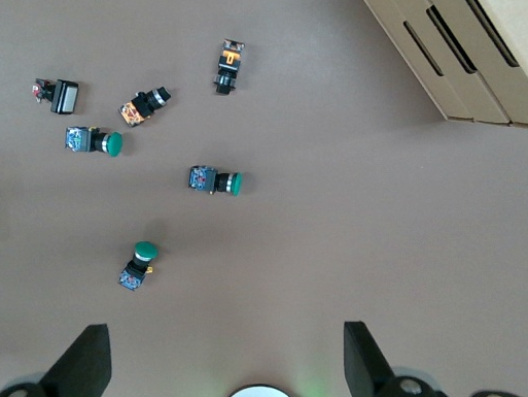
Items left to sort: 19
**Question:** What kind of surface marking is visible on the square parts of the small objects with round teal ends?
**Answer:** A blue circuit-board-like pattern

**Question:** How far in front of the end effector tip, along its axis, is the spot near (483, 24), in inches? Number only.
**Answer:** 8.9

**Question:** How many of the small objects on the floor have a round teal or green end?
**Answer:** Three

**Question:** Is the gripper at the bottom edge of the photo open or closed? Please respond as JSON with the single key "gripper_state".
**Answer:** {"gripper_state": "open"}

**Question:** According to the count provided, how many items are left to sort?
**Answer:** There are 19 items left to sort.

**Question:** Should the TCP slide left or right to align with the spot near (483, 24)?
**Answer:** right

